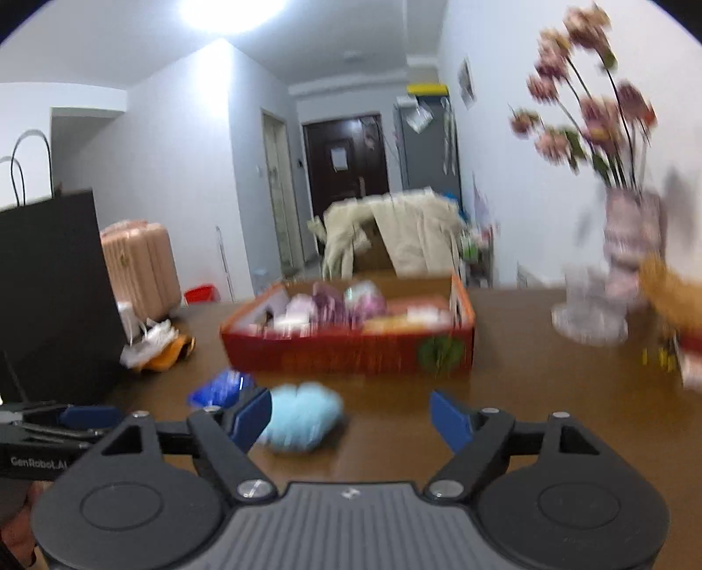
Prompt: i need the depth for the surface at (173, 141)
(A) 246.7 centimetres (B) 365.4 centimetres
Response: A

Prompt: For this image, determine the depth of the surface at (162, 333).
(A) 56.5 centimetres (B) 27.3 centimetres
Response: A

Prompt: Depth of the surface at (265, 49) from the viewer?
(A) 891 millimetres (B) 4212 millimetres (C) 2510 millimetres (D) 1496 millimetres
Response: C

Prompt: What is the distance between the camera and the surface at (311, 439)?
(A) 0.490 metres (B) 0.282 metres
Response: B

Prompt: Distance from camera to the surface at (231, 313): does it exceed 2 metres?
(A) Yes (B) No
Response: B

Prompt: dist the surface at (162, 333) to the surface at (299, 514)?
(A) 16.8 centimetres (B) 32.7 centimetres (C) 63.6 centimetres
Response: C

